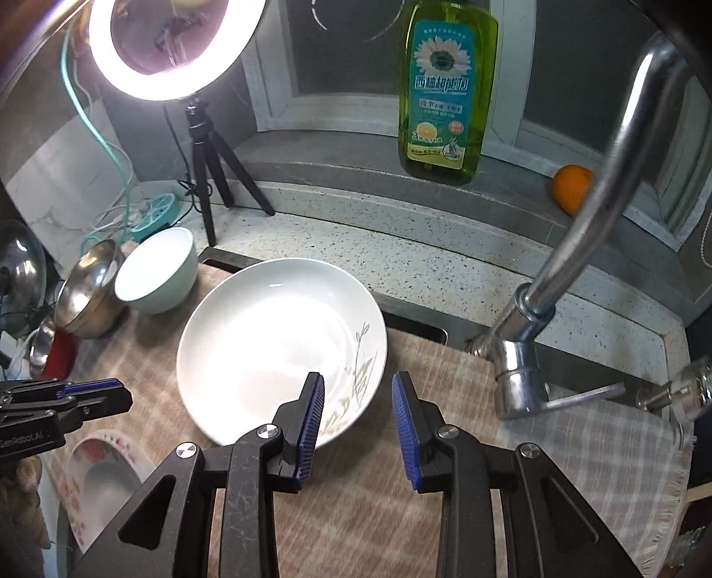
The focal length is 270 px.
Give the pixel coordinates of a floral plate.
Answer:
[98, 476]

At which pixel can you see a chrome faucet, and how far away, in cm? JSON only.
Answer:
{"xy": [574, 248], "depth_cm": 11.2}

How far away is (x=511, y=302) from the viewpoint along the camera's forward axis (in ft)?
0.59

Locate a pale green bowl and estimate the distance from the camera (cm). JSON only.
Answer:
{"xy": [155, 271], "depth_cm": 22.9}

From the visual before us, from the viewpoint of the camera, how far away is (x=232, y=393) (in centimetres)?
21.1

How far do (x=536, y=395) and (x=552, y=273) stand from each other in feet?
0.28

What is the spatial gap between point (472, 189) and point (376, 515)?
0.33m

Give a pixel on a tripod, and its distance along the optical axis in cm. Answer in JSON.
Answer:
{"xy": [200, 130], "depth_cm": 23.9}

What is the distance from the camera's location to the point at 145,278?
22.3 cm

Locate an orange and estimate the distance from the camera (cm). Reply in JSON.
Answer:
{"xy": [571, 187], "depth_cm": 21.4}

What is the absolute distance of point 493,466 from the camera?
0.208ft

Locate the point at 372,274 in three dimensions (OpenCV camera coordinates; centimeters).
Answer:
(1.7, -4.1, 31.7)

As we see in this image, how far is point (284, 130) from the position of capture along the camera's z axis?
0.40m

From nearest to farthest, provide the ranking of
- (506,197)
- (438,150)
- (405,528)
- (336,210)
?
1. (405,528)
2. (438,150)
3. (506,197)
4. (336,210)

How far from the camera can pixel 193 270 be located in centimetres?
25.2

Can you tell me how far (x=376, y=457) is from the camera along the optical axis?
18.2cm

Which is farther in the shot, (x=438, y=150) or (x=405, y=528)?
(x=438, y=150)

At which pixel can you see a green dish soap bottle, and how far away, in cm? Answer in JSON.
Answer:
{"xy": [445, 84], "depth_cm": 17.4}

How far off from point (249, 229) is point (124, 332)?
23.5cm

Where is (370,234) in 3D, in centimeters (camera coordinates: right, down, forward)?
(1.6, -9.9, 35.3)

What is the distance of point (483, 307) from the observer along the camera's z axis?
0.28 m

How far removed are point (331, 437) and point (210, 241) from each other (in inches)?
13.19

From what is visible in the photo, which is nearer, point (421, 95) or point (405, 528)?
point (405, 528)
